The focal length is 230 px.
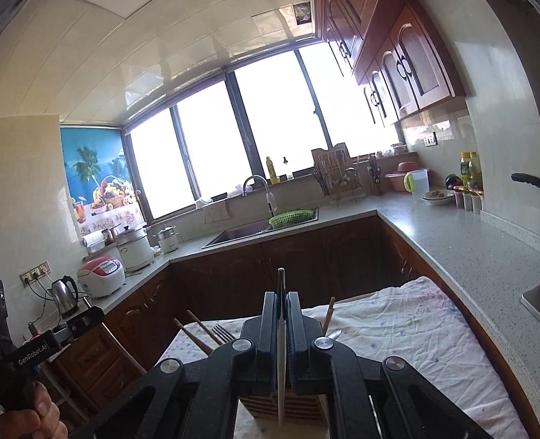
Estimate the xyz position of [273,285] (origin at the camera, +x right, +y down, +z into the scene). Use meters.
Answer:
(0.024, 0.414, 1.425)

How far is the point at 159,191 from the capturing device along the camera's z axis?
2.280 meters

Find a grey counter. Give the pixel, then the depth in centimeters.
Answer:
[463,243], 52.1 centimeters

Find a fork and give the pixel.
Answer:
(223, 332)

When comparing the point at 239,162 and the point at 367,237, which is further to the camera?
the point at 239,162

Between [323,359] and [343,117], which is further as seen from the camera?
[343,117]

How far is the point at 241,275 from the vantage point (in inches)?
57.26

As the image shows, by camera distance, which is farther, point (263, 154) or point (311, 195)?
point (263, 154)

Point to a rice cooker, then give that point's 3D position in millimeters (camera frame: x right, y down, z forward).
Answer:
[101,272], at (-959, 274, 1047)

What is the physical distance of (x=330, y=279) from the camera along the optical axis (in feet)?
4.384

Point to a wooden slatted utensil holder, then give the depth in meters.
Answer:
[300,408], 0.249 meters

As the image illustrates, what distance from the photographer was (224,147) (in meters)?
2.065

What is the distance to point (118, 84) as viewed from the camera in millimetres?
1391

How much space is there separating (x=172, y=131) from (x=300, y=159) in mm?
1313

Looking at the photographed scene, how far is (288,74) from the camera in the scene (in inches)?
70.84

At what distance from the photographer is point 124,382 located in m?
0.823

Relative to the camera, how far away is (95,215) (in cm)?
164.7

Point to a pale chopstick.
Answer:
[280, 360]

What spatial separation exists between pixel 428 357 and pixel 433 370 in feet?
0.111

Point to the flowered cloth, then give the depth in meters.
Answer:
(406, 334), 0.377 meters

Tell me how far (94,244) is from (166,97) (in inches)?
61.87

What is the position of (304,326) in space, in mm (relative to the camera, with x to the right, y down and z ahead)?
(14, 43, 87)

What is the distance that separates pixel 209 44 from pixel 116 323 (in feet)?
6.543
